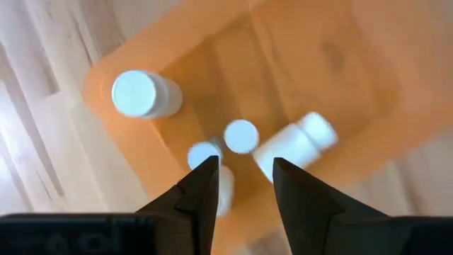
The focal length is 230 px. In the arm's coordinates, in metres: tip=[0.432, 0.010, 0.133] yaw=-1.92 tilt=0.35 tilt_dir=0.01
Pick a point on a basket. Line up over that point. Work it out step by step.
Basket: pixel (340, 64)
Where the gripper would land: (253, 152)
Offset right in the image ≈ 0.085 m
Offset up in the image ≈ 0.080 m
Image right, in the arm's axes = (cos(yaw), sin(yaw)) = (cos(-1.92), sin(-1.92)) = (-0.342, -0.940)
Image up, in the arm's axes = (-sin(yaw), cos(yaw)) = (0.940, -0.342)
Move = offset right * image right + offset up * image up = 0.085 * (-0.342, -0.940) + 0.080 * (0.940, -0.342) = (0.046, -0.107) m
New position = tip + move = (0.432, 0.010) + (0.046, -0.107) = (0.478, -0.097) m
Distance to move = sqrt(0.046^2 + (-0.107)^2) = 0.116 m
Already lined up (within 0.02 m)? 0.116 >= 0.02, so no
